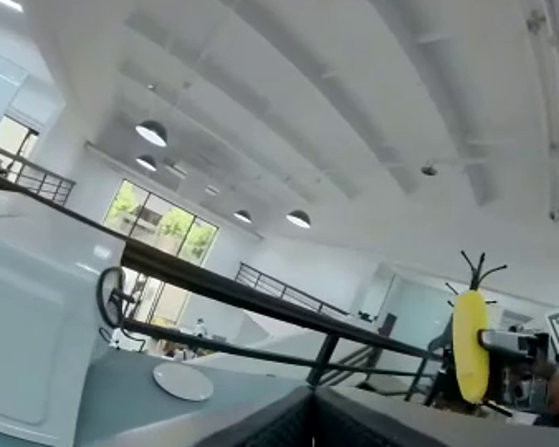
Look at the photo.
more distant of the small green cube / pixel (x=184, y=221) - not in frame
